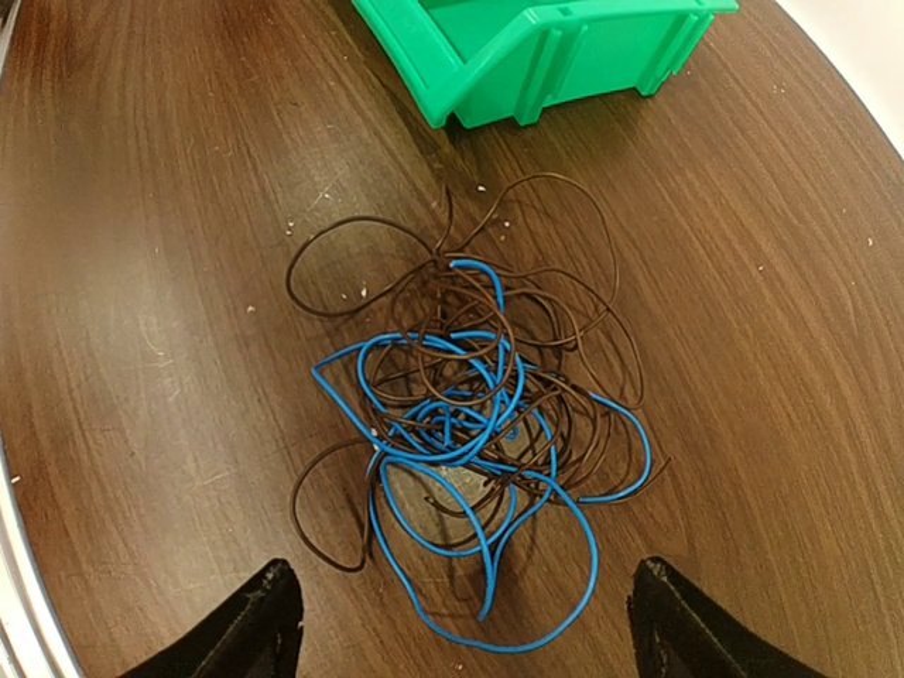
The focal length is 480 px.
gripper pushed 7 cm where it points... still short of the green bin at x=485, y=62? Answer: Yes
what in-plane offset gets the end effector aligned with the green bin at x=485, y=62 in the wrist cam view
Use cm. Round it. Answer: 1 cm to the right; 12 cm up
